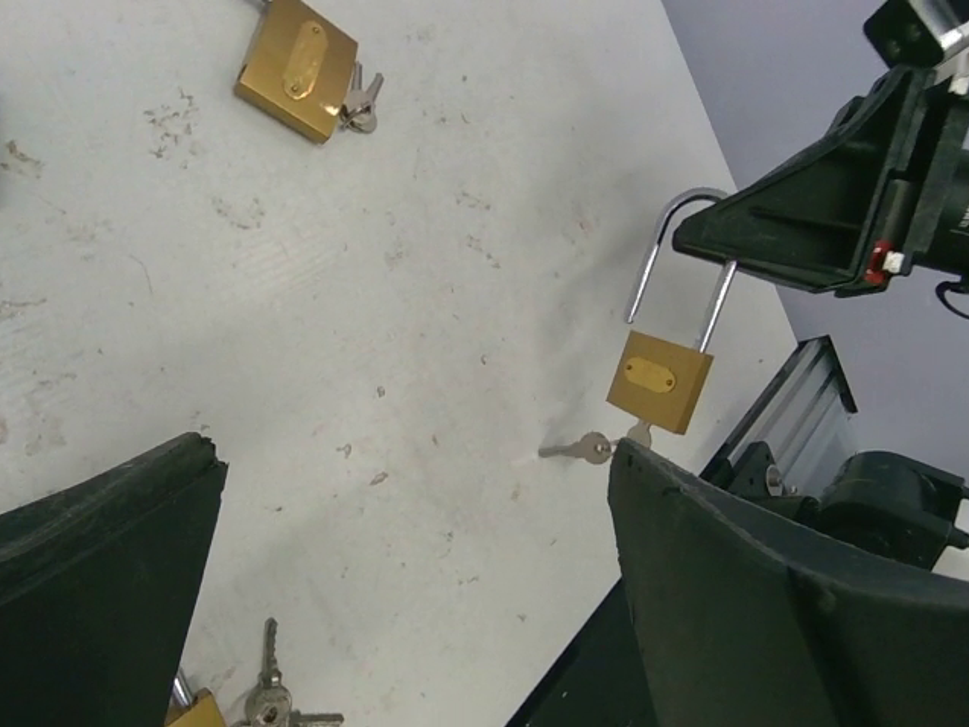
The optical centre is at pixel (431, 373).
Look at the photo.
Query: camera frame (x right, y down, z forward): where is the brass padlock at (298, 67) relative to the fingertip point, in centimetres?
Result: (-6.1, -16.9, 17.6)
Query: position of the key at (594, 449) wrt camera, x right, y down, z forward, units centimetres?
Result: (10.4, 4.9, 42.0)
